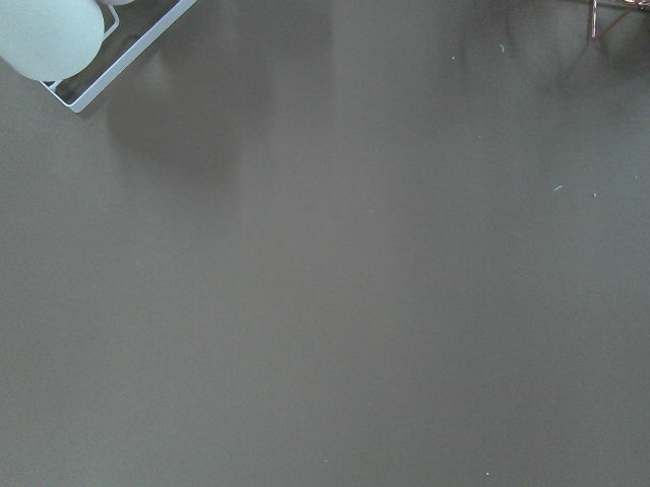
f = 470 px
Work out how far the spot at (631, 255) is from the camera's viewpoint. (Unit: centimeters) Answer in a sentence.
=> The camera sees the spot at (631, 255) at a depth of 40.2 cm.
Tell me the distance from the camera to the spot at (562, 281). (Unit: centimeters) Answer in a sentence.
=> The spot at (562, 281) appears at a camera distance of 39.8 cm.
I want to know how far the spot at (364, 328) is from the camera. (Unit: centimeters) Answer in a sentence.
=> In this image, the depth of the spot at (364, 328) is roughly 39.0 cm.
